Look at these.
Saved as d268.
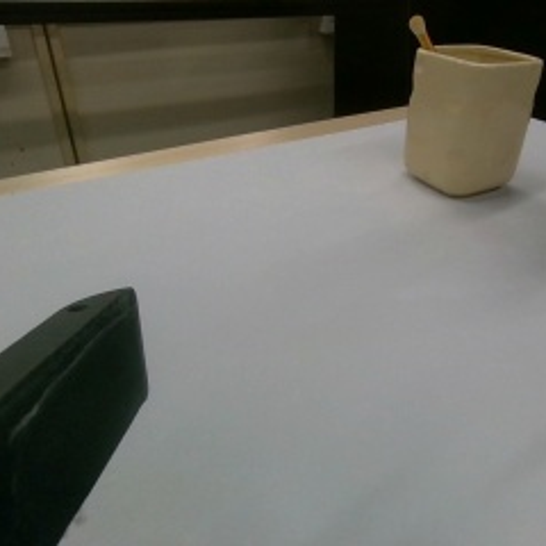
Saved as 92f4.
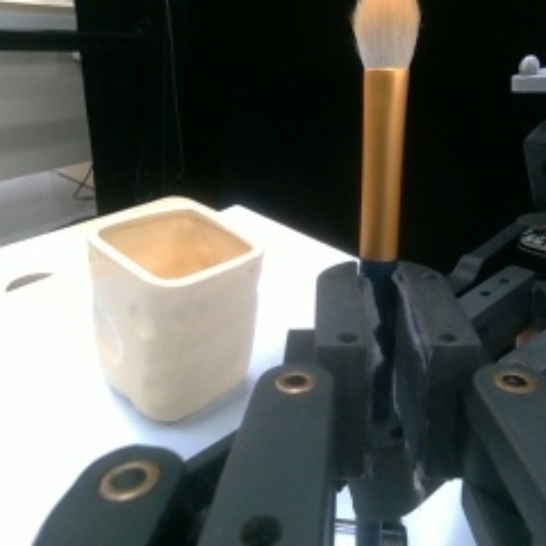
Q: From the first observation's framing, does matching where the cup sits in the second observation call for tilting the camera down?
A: no
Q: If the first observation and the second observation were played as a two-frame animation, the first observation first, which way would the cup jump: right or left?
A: left
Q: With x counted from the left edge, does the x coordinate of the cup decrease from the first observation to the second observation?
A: yes
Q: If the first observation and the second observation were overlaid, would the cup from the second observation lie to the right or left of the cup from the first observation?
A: left
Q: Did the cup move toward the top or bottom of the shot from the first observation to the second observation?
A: bottom
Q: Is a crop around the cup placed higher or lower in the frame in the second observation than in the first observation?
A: lower
